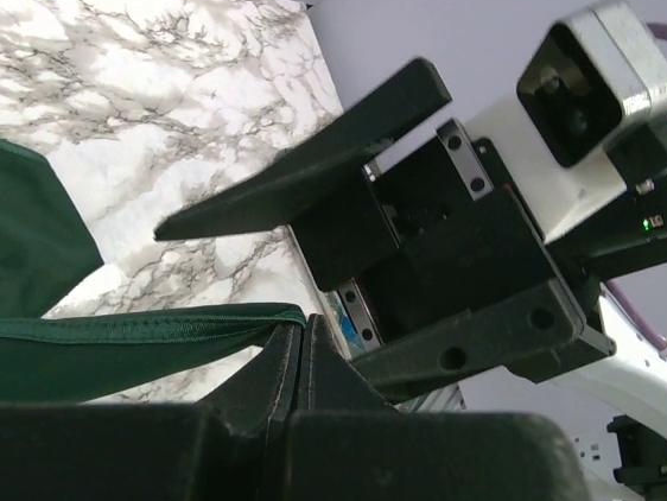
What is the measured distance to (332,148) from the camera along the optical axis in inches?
7.00

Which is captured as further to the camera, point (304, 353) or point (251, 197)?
point (251, 197)

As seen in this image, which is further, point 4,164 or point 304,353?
point 4,164

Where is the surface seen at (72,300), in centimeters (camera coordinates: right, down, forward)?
(-22.1, 4.3, 38.6)

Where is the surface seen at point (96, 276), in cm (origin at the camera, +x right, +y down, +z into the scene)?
(-21.1, 2.3, 40.9)

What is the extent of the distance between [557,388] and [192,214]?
814 mm

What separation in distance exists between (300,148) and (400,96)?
4.2 cm

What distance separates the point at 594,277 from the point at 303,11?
764 millimetres

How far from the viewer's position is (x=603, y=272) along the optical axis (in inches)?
9.99

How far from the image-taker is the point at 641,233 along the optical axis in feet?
0.716

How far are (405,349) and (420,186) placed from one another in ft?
0.248

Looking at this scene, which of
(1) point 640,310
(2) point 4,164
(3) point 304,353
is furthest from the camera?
(1) point 640,310

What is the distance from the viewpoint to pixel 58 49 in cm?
43.8

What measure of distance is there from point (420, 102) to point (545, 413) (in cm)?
81.0

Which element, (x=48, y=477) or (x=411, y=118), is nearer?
(x=48, y=477)

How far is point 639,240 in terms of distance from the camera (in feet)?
0.730

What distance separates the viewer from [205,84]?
586mm

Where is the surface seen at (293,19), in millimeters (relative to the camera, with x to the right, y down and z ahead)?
(-69, -397, 804)

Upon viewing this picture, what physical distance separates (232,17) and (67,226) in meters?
0.424

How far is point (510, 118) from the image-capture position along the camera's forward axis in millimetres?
180

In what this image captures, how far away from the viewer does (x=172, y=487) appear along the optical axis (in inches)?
1.27

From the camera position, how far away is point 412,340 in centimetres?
16.3

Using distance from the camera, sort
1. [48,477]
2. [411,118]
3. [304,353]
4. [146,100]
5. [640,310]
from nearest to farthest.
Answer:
[48,477] → [304,353] → [411,118] → [146,100] → [640,310]
